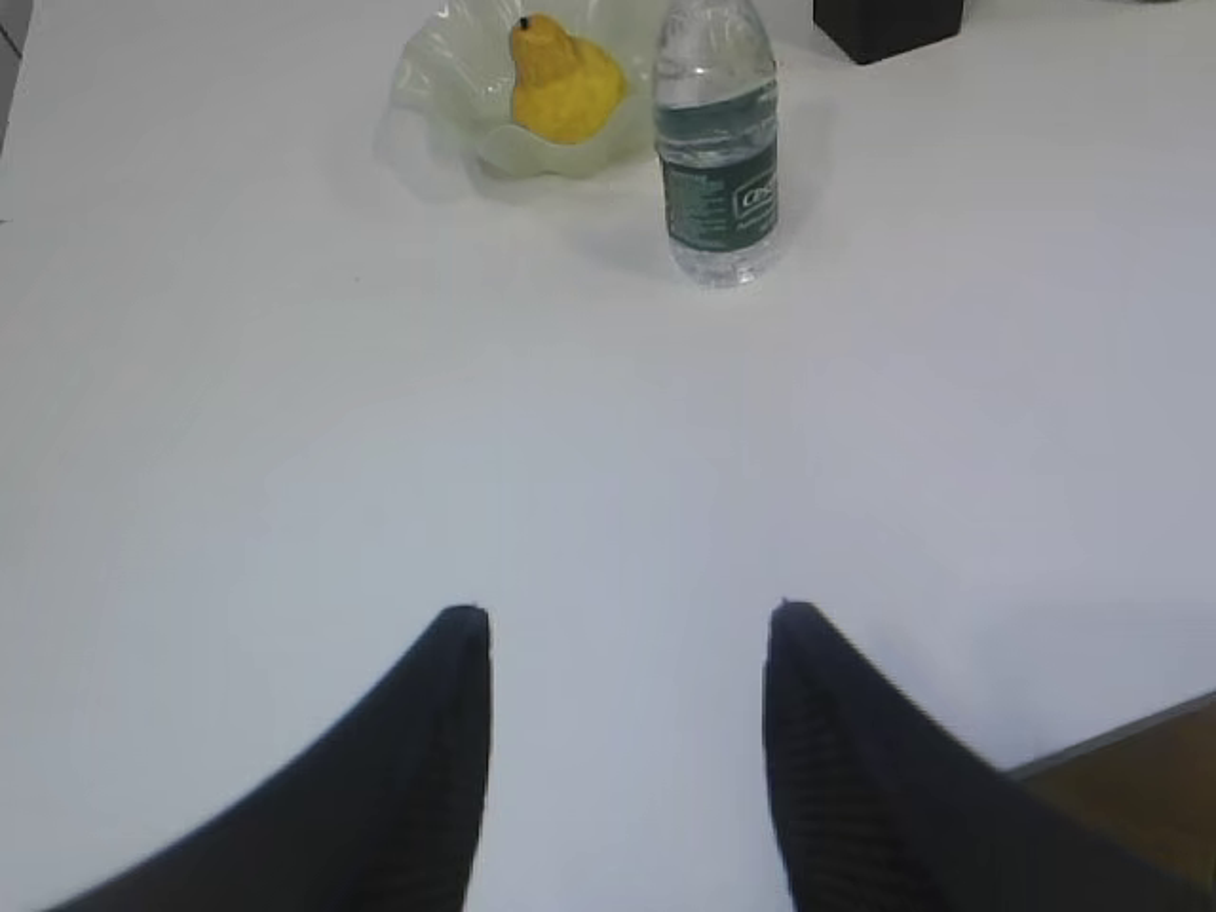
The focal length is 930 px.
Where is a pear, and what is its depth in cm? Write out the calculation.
Pixel: (565, 80)
Endpoints: (514, 58), (611, 117)
Size in the image = √((611 − 514)² + (117 − 58)²) = 114 px
Real size ≈ 6.7 cm
Depth = focal length × real size / size in the image = 930 × 6.7 / 114 = 54.7 cm
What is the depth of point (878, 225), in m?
0.519
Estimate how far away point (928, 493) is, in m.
0.406
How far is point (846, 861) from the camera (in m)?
0.088
